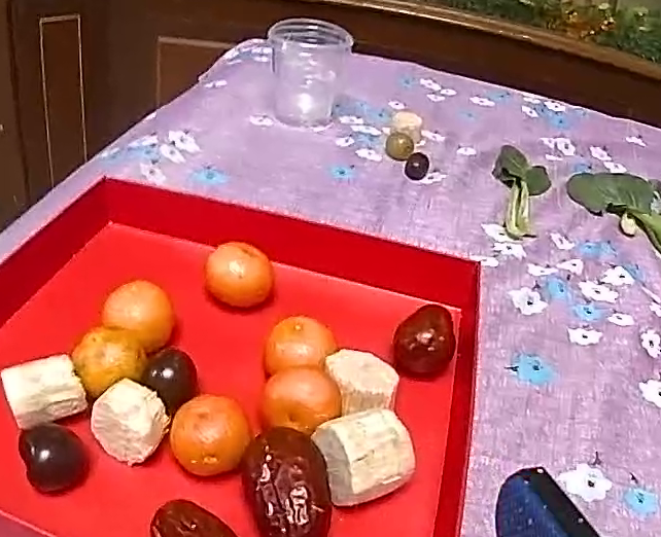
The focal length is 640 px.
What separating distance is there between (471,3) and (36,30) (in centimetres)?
102.5

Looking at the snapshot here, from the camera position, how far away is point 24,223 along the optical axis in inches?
14.99

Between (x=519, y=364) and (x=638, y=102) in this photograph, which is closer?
(x=519, y=364)

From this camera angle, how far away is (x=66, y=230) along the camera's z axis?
0.341 m

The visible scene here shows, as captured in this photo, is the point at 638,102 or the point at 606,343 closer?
the point at 606,343

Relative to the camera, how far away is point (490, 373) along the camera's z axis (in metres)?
0.326

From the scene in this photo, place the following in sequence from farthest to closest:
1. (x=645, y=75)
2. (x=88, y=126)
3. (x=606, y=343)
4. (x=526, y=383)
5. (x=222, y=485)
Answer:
(x=88, y=126)
(x=645, y=75)
(x=606, y=343)
(x=526, y=383)
(x=222, y=485)

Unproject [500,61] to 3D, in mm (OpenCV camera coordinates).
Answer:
(393, -461, 1338)

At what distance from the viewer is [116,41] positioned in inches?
56.49

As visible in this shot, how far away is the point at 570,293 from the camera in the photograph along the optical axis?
15.86 inches

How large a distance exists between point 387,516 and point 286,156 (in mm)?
339

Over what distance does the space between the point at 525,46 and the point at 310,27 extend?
0.909 metres

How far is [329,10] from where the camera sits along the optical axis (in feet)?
4.370

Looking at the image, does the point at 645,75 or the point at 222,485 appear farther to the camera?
the point at 645,75

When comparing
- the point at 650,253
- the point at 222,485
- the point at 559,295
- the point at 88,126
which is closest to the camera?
the point at 222,485

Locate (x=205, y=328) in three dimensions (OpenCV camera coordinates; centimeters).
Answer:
(-6.4, 3.1, 31.9)

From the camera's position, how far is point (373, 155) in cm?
53.3

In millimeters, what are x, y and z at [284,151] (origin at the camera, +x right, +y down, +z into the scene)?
(-37, -97, 522)

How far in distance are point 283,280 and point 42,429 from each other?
0.575 feet

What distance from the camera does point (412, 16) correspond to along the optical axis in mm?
1317

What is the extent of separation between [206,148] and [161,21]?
1.063 metres

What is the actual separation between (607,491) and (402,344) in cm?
12.5

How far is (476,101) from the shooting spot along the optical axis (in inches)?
27.70
